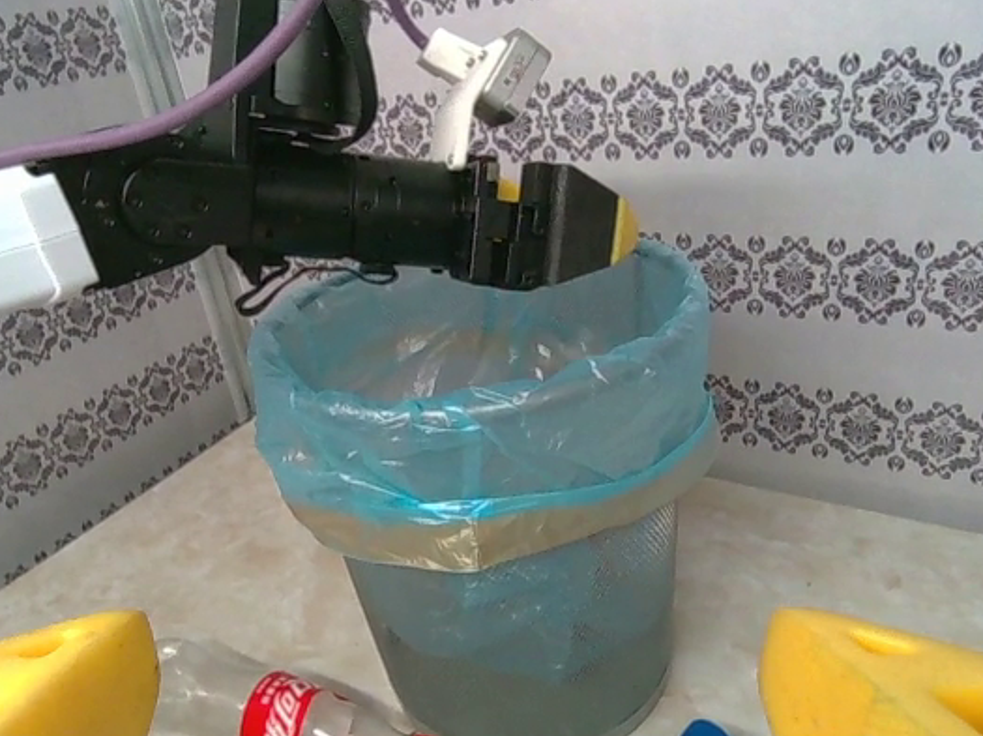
If the pink-labelled bottle at (255,710) slid straight toward the gripper, which way would it move across this image, right or left?
Answer: right
Hit the pink-labelled bottle at (255,710) sideways toward the nearest side edge of the frame. Which way is that, left or right?
Answer: left
